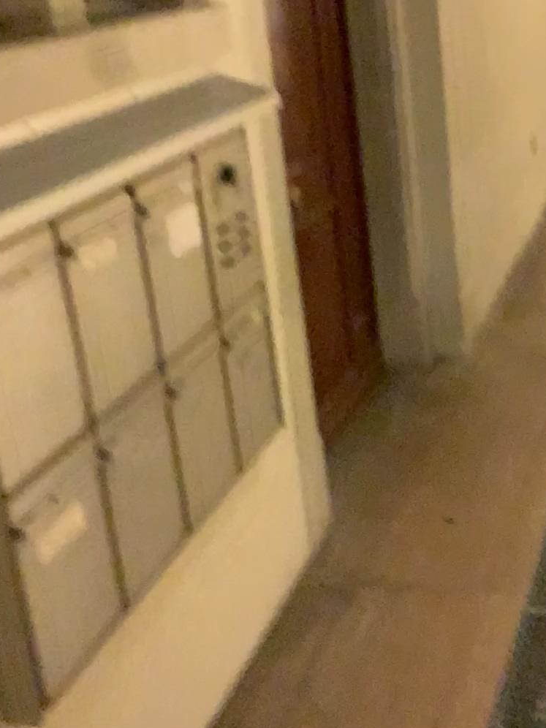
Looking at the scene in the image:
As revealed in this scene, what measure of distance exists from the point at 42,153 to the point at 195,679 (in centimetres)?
133

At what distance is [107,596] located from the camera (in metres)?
2.23

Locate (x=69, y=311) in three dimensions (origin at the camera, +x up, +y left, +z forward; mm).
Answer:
(91, 355, 2051)

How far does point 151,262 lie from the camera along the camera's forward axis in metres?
2.34

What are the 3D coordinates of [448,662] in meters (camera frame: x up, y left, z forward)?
(-0.76, -0.44, 2.97)

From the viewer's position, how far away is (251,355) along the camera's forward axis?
288 centimetres

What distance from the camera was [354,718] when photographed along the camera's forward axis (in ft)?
9.24

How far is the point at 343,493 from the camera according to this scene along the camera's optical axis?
3.91 m

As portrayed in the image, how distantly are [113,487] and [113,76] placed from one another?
0.82 metres

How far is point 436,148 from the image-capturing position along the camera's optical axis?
465 centimetres

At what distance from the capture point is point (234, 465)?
2.84 meters

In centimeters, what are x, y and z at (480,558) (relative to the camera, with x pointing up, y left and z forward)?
(-57, -61, 343)

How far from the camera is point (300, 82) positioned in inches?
162

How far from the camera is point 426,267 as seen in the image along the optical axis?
15.6 ft
